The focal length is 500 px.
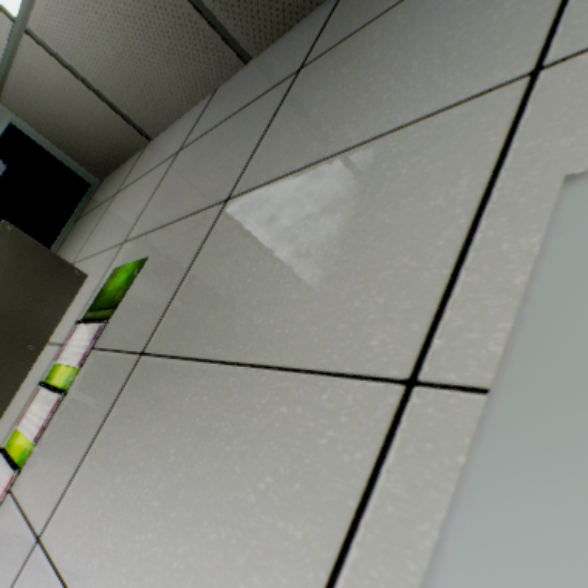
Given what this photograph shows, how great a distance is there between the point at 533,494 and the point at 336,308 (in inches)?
15.9

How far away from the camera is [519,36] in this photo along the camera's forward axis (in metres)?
0.85

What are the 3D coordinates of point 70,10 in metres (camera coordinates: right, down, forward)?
(-1.01, -1.25, 2.30)

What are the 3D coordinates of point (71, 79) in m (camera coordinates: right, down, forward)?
(-1.20, -1.13, 2.73)

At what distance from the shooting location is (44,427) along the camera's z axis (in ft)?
4.52

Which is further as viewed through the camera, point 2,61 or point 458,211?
point 2,61

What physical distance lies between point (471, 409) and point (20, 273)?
1996 millimetres

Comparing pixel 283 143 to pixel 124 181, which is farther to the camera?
pixel 124 181

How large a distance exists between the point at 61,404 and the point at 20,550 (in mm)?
477

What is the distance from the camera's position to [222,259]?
1182 millimetres

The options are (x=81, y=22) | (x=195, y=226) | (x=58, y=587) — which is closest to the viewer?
(x=58, y=587)

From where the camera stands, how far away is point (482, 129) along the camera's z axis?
774 millimetres

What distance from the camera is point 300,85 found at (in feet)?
4.90

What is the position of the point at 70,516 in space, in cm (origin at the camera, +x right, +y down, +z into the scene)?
(-48, 48, 97)

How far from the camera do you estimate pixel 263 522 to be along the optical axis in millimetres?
592

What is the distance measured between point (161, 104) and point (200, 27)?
0.60m

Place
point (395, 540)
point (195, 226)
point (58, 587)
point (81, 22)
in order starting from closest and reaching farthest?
1. point (395, 540)
2. point (58, 587)
3. point (195, 226)
4. point (81, 22)

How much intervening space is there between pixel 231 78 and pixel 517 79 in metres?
1.70

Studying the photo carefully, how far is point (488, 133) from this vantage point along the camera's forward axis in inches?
29.8

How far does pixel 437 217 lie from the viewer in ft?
2.37

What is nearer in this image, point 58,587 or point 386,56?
point 58,587

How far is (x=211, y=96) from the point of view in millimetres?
2359

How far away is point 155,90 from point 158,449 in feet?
7.01
